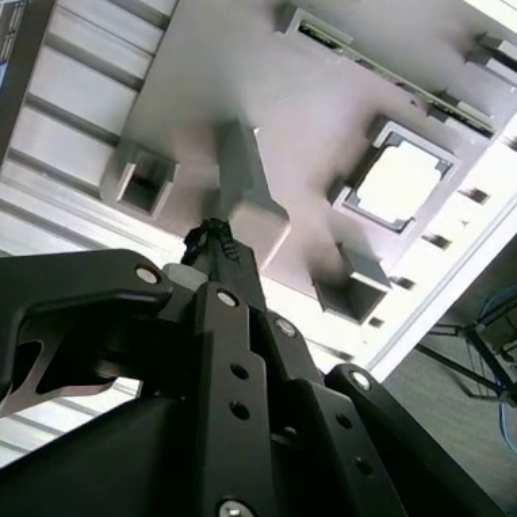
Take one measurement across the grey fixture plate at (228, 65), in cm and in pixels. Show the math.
Physical size ≈ 21.6 cm
Opposite edges: (162, 42), (461, 179)
Size in the image = sqrt((461 - 162)^2 + (179 - 42)^2) = 329 px
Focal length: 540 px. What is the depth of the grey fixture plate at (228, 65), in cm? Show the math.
Distance = focal length * physical size / size in the image = 540 * 21.6 / 329 = 35.5 cm
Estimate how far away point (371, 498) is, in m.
0.080
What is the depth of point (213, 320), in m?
0.110
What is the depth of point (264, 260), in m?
0.239
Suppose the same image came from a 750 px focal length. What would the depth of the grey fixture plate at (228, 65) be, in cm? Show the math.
Distance = focal length * physical size / size in the image = 750 * 21.6 / 329 = 49.2 cm
